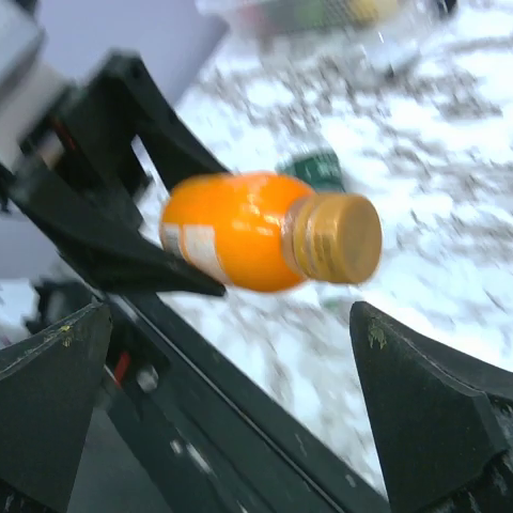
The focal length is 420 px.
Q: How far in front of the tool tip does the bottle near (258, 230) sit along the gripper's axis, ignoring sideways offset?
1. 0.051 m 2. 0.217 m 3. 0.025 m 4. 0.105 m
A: 1
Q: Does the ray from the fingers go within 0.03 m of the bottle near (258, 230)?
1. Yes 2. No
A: 1
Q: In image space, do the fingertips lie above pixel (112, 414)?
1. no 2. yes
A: 2
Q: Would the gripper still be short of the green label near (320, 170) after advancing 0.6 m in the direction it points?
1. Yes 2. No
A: 2
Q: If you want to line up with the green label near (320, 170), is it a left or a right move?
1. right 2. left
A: 1
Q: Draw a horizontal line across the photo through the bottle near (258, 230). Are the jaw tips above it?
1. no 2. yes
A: 1
